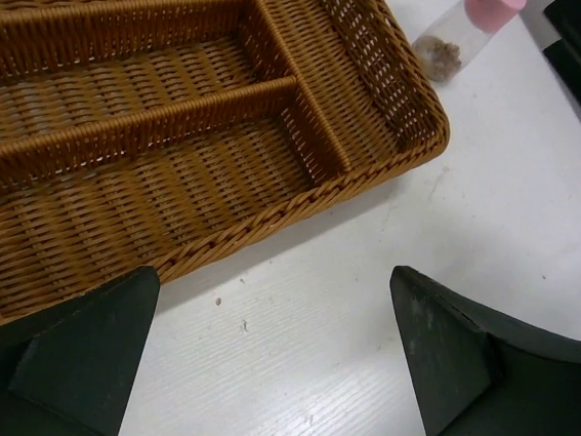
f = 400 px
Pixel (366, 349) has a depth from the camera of 33.4 cm.
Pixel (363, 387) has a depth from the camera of 32.3 cm.
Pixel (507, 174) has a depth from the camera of 47.1 cm.
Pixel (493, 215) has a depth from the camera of 44.0 cm.
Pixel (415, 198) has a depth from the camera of 40.6 cm.
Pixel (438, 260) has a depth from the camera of 39.2 cm.
